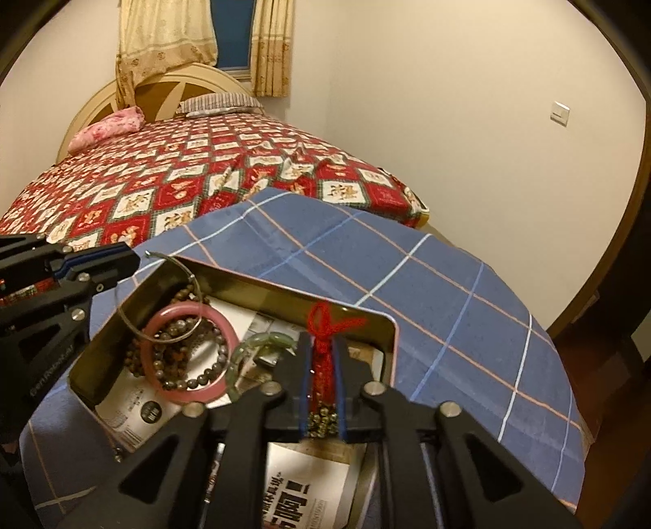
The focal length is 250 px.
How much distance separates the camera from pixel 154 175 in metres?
0.43

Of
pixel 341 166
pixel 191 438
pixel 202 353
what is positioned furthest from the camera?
pixel 341 166

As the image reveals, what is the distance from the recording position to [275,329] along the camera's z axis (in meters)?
0.21

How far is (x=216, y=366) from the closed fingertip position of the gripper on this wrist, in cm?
9.0

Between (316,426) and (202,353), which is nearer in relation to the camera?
(316,426)

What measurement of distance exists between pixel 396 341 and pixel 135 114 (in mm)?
2093

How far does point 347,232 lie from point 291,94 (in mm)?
2292

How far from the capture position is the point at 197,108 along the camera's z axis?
132.0 centimetres

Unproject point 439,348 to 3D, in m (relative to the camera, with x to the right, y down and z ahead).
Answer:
(0.113, 0.067, 0.205)

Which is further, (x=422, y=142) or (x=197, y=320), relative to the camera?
(x=422, y=142)

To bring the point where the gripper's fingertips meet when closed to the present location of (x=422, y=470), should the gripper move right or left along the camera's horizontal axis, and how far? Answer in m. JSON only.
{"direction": "right", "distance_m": 0.023}

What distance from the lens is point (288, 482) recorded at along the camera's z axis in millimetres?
116

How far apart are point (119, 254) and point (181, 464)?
0.13 metres

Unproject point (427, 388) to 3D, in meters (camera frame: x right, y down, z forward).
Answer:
(0.091, 0.092, 0.176)

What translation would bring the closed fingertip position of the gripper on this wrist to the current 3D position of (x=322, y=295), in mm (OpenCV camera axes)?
(4, -19, 116)

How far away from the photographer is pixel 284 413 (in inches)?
2.67

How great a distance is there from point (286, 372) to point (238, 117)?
1617mm

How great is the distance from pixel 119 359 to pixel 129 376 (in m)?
0.02

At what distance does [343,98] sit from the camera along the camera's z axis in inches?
70.46

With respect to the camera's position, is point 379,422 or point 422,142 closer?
point 379,422

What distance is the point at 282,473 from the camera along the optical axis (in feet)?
0.40

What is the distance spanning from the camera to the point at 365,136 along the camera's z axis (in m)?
1.73

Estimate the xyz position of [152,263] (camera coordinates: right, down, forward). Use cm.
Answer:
(-19.0, -1.6, 24.1)

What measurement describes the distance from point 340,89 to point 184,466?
246.2cm

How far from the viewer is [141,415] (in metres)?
0.13

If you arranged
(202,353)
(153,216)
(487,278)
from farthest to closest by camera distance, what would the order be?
(153,216) > (487,278) > (202,353)

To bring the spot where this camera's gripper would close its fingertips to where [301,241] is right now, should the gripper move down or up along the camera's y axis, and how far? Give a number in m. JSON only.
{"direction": "up", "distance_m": 0.079}
